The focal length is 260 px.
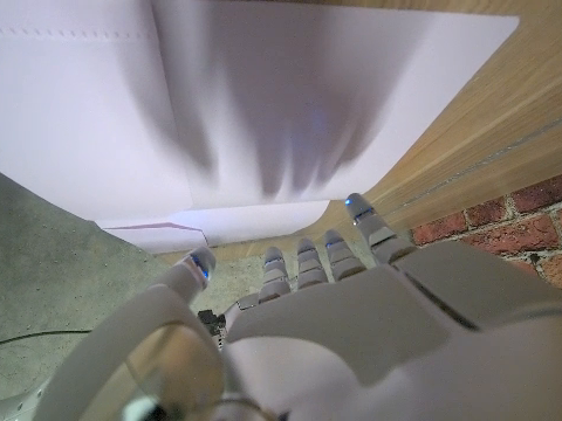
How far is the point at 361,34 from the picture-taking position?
125 millimetres

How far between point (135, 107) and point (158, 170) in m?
0.068

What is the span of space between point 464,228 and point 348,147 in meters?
0.606

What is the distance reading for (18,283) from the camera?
67.1 centimetres

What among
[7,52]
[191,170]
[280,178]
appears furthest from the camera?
[280,178]

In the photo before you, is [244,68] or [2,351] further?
[2,351]

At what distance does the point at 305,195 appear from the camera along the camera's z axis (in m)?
0.315

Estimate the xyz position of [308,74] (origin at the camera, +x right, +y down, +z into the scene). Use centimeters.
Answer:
(1.4, -6.5, 13.9)

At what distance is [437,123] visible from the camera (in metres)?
0.224

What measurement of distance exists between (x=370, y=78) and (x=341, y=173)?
12.6cm

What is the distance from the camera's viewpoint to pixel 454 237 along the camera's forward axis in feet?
2.314

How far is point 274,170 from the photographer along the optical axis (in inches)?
9.21

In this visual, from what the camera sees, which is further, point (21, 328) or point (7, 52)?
point (21, 328)

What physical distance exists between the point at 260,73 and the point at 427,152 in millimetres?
217

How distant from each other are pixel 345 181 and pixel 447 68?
0.485 ft

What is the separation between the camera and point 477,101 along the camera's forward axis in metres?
0.204

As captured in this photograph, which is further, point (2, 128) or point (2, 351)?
point (2, 351)

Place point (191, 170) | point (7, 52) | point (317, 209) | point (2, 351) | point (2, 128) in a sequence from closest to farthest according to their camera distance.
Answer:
point (7, 52) → point (2, 128) → point (191, 170) → point (317, 209) → point (2, 351)

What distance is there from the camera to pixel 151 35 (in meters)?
0.103

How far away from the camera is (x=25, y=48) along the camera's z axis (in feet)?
0.316

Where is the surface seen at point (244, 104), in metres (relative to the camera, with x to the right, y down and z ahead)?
(-0.022, -0.056, 0.149)

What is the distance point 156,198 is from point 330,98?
0.179 metres

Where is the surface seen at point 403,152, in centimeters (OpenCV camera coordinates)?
(11.5, -5.0, 26.0)
